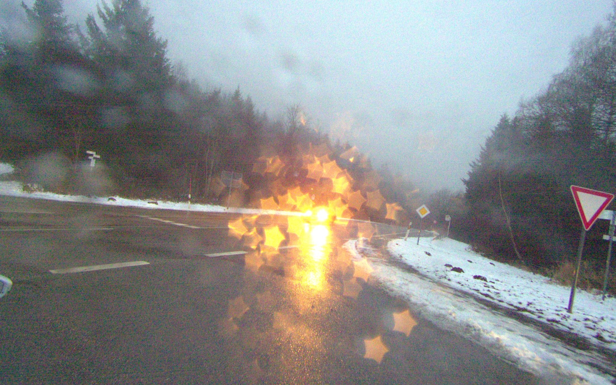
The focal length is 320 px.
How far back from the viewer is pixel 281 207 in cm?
4542

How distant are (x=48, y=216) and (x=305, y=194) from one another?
162 ft

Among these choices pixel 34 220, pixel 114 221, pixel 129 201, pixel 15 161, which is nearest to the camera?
pixel 34 220

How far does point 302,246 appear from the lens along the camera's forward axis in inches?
432

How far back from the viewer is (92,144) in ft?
110

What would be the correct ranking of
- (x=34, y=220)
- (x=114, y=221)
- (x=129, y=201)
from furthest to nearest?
(x=129, y=201) > (x=114, y=221) > (x=34, y=220)

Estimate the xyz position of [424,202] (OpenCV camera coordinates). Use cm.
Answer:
(648, 10, 1780)

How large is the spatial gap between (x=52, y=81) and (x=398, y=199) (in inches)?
1247

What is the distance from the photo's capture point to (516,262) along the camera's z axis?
63.8ft

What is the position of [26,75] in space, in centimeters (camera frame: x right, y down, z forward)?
(-2692, -1145, 3009)

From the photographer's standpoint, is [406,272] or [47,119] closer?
[406,272]

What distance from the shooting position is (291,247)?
10.7m

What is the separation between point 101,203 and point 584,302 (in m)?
20.4

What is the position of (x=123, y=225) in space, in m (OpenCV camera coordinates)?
(-6.06, 0.75, 10.33)

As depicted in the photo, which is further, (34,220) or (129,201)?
(129,201)

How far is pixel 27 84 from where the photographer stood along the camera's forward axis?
2702cm

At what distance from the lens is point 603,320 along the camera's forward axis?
19.8 ft

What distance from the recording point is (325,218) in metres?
26.1

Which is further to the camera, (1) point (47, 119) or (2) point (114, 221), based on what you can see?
(1) point (47, 119)

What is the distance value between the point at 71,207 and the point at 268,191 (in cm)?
3669

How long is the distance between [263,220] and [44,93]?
22842 mm

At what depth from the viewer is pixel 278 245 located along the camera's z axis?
10.6 metres

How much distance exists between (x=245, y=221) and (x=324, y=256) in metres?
9.18
